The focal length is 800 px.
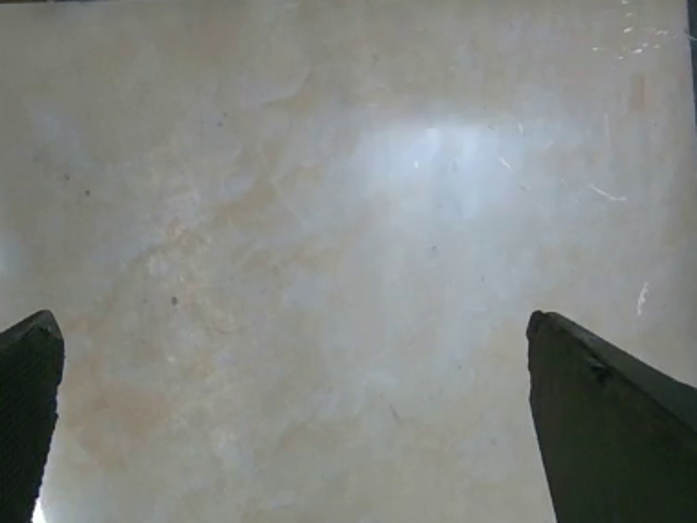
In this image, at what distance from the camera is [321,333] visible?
31.5 centimetres

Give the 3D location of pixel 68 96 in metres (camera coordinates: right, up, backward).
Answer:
(-0.091, 0.053, -0.249)

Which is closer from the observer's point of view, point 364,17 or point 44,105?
point 44,105

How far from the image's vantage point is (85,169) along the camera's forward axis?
10.00 inches

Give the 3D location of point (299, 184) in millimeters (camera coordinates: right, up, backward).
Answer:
(-19, 30, -304)

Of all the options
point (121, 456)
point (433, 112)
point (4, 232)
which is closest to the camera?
point (4, 232)

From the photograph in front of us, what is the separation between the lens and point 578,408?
12.5cm

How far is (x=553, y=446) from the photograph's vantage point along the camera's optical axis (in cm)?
13.7

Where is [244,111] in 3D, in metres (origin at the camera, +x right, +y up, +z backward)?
(-0.039, 0.055, -0.288)

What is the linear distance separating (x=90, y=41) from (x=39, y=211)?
5.8 cm

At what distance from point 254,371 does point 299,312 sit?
1.14 inches

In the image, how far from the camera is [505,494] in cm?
38.5

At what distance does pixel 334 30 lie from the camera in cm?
30.9

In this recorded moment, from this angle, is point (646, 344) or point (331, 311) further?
point (646, 344)

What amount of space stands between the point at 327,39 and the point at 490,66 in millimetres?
90

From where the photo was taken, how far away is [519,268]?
0.381 meters

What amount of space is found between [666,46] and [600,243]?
118 millimetres

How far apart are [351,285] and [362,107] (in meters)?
0.072

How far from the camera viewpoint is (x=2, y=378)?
0.114 m

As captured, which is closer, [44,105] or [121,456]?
[44,105]

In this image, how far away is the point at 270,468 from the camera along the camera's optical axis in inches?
12.01

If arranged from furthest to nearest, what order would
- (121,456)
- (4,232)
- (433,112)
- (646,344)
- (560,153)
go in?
(646,344) > (560,153) > (433,112) > (121,456) > (4,232)

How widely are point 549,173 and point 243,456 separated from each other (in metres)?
0.200
